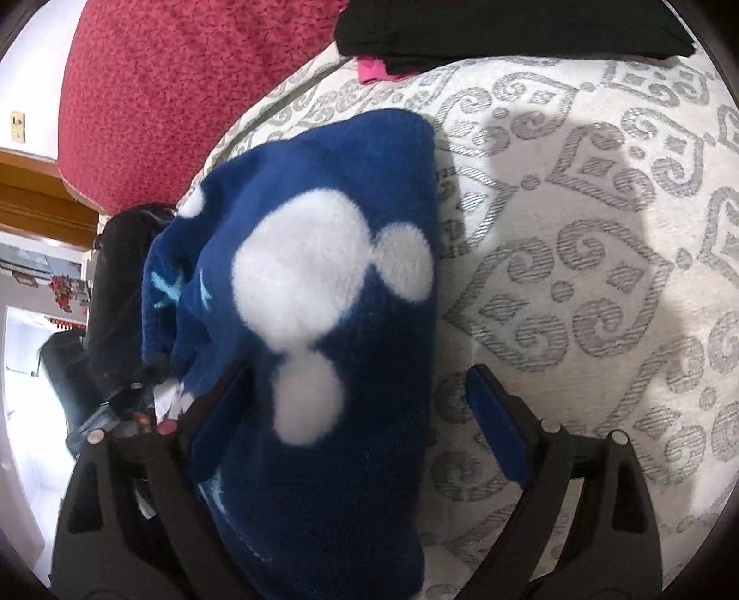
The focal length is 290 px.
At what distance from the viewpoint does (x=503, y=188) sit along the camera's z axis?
0.431ft

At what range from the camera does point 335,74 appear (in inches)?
10.80

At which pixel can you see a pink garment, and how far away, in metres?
[372,69], 0.216 metres

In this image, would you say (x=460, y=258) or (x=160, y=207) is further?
(x=160, y=207)

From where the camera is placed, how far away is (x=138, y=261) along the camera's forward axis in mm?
544

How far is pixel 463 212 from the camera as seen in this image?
5.73 inches

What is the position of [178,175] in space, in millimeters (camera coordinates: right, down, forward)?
(-399, -264, 495)

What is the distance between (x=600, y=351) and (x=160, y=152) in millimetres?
688

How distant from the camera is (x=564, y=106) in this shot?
108 mm

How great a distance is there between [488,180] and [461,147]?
0.032m

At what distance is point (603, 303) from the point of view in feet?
0.299

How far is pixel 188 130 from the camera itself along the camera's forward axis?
388 mm

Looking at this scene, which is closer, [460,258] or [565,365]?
[565,365]

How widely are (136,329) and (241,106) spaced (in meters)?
0.524

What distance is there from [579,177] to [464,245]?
77 mm

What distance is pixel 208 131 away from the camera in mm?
401

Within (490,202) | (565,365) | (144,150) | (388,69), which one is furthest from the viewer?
(144,150)

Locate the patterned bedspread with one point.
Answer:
(577, 276)

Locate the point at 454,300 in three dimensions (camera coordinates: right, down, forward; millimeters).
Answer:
(49, 3, 141)

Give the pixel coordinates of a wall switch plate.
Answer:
[18,124]
